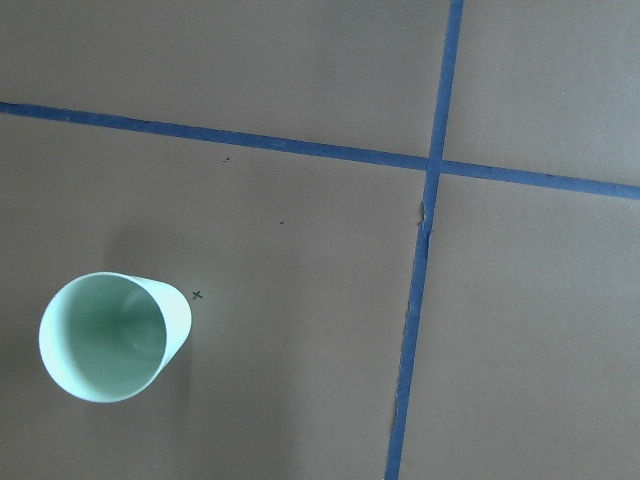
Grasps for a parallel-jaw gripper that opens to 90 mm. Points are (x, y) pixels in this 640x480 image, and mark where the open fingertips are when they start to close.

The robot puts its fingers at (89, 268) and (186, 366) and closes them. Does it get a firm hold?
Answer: Yes

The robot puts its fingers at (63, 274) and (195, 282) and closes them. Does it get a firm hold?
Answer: Yes

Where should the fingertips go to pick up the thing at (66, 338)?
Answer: [[101, 264], [146, 396]]

